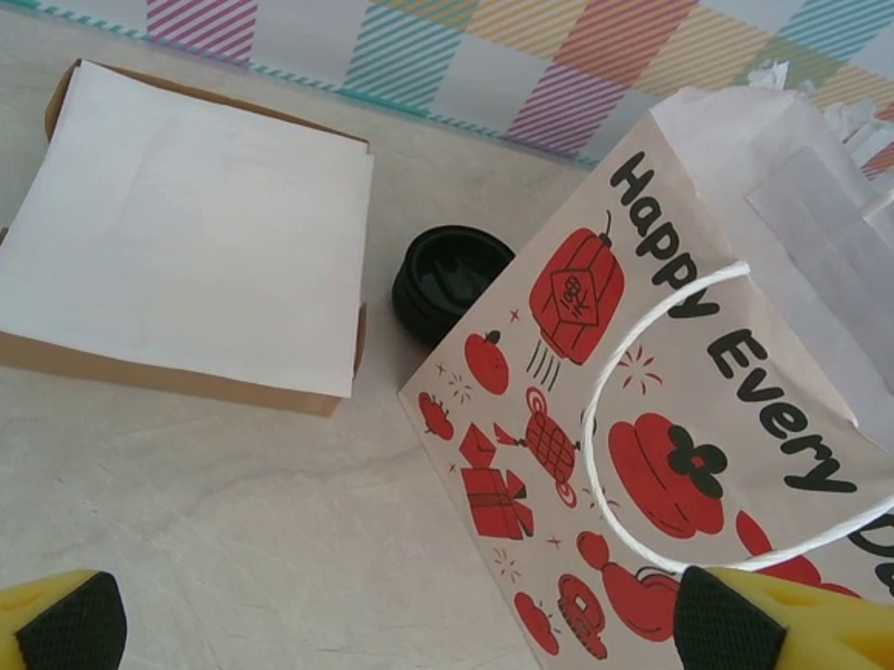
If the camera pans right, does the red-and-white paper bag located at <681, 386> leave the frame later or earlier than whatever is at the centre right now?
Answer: later
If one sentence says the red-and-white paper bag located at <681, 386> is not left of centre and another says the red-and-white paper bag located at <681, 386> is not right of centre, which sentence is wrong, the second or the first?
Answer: the second
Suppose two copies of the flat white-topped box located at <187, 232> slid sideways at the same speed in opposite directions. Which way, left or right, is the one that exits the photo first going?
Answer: left
